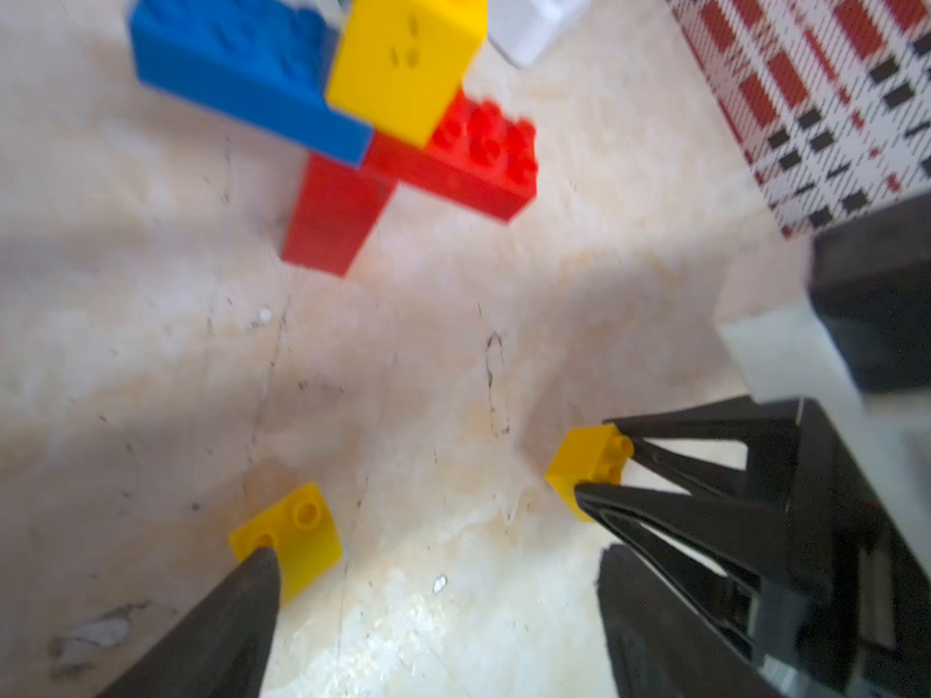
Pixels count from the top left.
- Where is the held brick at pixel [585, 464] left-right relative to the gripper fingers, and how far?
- 6.9 centimetres right or so.
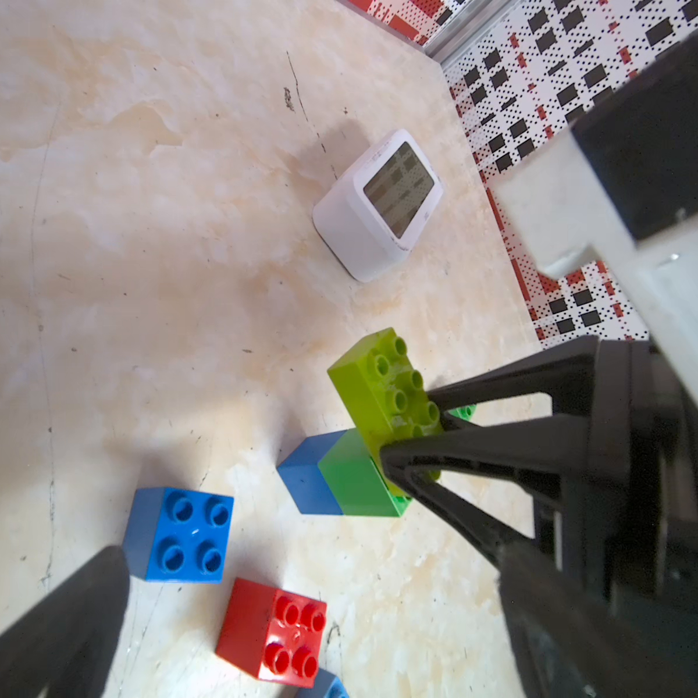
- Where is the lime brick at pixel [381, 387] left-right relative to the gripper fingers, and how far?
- 2.9 centimetres right or so.
